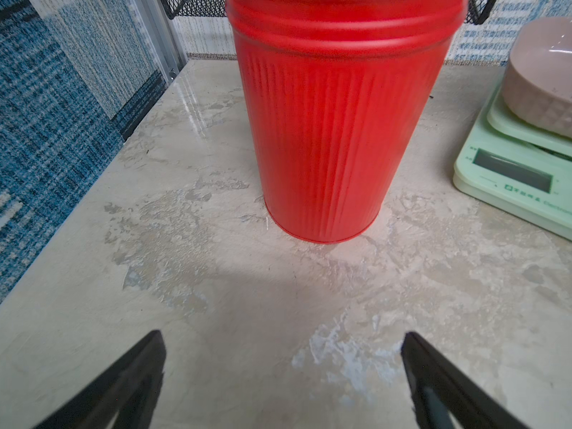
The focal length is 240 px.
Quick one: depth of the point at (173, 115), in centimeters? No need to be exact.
Its depth is about 30 cm.

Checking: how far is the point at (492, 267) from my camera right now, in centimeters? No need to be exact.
Looks like 17 cm.

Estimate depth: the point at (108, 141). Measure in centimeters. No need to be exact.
Close to 32 cm.

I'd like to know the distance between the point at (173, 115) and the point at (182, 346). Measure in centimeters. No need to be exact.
That's roughly 25 cm.

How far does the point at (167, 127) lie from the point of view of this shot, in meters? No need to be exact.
Its depth is about 0.29 m.

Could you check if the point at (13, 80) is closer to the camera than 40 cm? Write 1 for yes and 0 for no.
1

